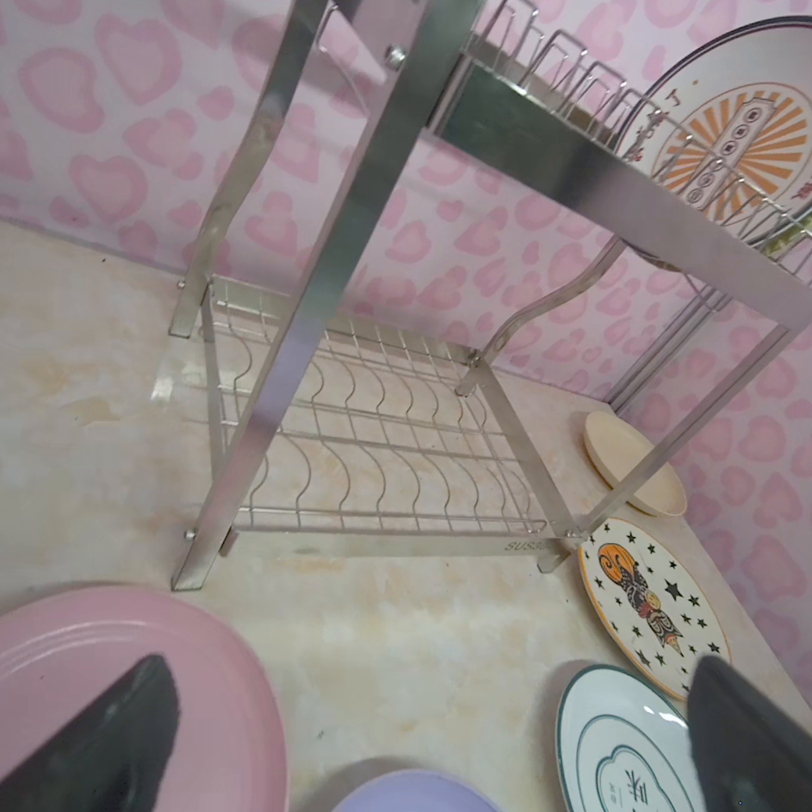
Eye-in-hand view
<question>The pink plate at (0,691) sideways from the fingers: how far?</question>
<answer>22.9 cm left</answer>
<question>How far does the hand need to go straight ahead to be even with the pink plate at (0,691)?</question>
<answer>12.7 cm</answer>
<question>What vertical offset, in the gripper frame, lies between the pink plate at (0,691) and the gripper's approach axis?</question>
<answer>17.9 cm down</answer>
